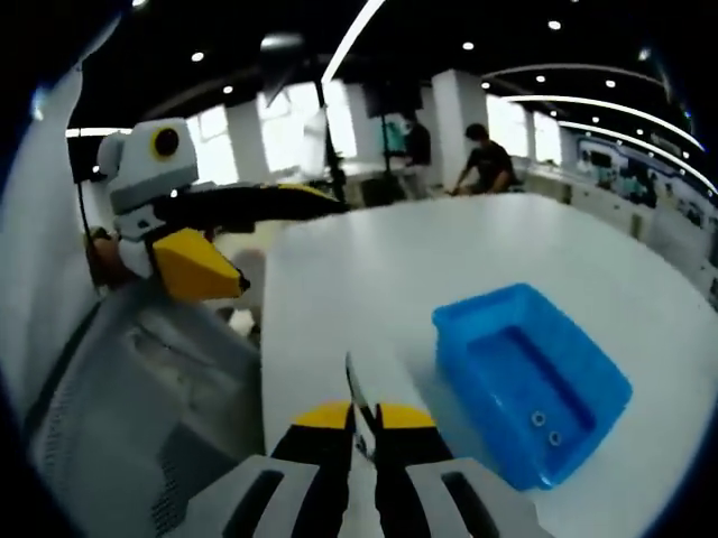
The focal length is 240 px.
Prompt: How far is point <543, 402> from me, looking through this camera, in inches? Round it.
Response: About 6 in from the camera.

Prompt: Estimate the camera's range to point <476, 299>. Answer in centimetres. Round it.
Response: Looks like 21 cm.

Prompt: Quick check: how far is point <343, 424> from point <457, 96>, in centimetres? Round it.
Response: It's about 416 cm.

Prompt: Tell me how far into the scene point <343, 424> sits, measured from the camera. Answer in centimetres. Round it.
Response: Its depth is about 8 cm.

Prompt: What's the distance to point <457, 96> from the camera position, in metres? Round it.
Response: About 2.59 m from the camera.

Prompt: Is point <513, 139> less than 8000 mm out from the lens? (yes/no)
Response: Yes.

